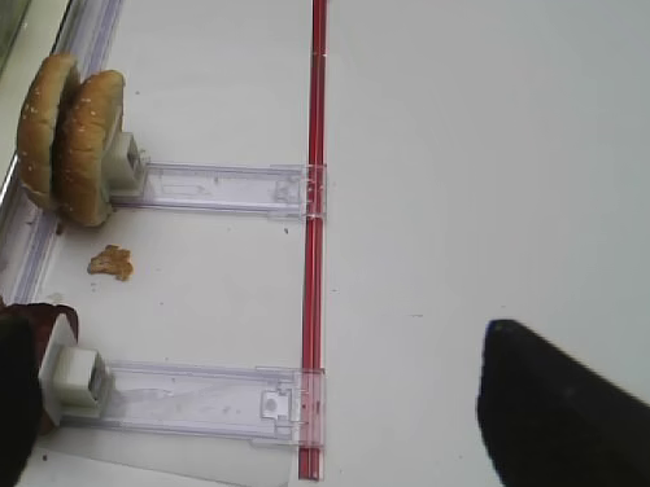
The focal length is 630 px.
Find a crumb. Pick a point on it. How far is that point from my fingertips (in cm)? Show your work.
Where the fingertips would meet: pixel (259, 367), depth: about 11.9 cm
Crumb: pixel (114, 260), depth: about 37.3 cm
Ahead = object depth - fingertip depth = 37.3 - 11.9 = 25.4 cm
Right of the fingertips: about -8.6 cm
Down from the fingertips: about 0.7 cm
Distance = sqrt(ahead^2 + right^2 + down^2) = sqrt(25.4^2 + (-8.6)^2 + 0.7^2) = 26.8 cm
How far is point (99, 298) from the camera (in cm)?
36.0
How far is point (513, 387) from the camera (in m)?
0.104
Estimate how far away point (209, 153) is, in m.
0.419
